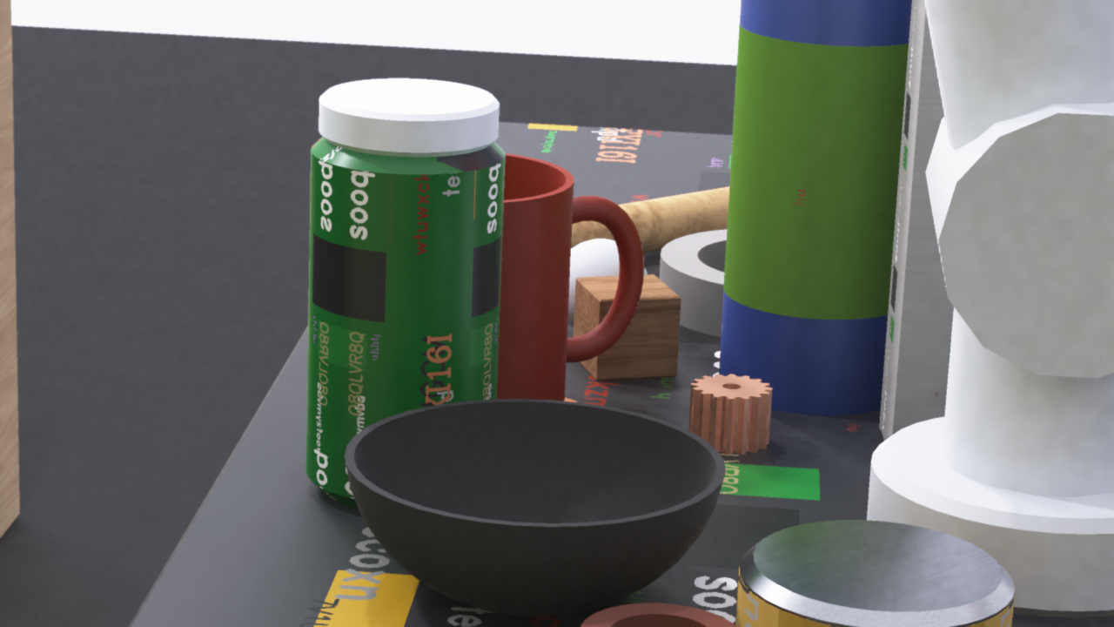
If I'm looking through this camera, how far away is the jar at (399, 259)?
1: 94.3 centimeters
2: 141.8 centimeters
1
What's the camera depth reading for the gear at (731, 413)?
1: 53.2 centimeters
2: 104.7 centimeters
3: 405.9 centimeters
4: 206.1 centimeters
2
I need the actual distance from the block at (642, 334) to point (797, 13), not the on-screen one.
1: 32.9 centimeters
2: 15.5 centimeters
2
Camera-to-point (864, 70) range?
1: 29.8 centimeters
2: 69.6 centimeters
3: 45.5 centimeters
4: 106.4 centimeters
4
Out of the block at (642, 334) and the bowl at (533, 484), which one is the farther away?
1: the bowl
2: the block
2
